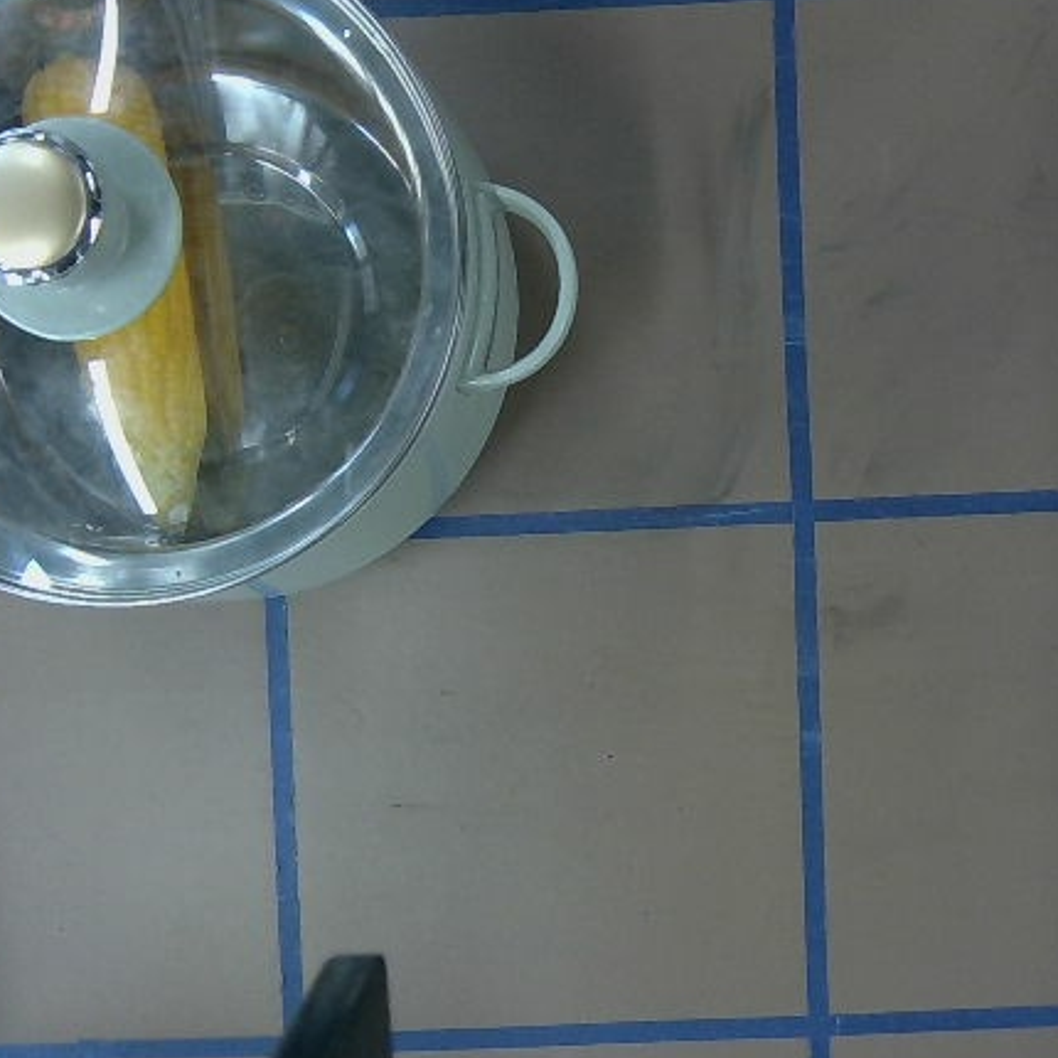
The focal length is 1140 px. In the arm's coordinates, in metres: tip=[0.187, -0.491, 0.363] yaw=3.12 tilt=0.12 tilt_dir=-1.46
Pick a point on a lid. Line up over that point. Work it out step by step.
Lid: pixel (158, 207)
Where the gripper would land: (686, 698)
Offset right in the picture ≈ -0.163 m
Offset up in the picture ≈ 0.174 m
Picture right, in the arm's axes = (cos(yaw), sin(yaw)) = (cos(3.12), sin(3.12)) = (-1.000, 0.022)
Picture up, in the arm's axes = (-sin(yaw), cos(yaw)) = (-0.022, -1.000)
Move = offset right * picture right + offset up * picture up = -0.163 * (-1.000, 0.022) + 0.174 * (-0.022, -1.000) = (0.159, -0.178) m
New position = tip + move = (0.187, -0.491) + (0.159, -0.178) = (0.346, -0.669) m
Distance to move = sqrt(0.159^2 + (-0.178)^2) = 0.239 m
Lined up before moving (within 0.02 m)? 0.239 >= 0.02, so no
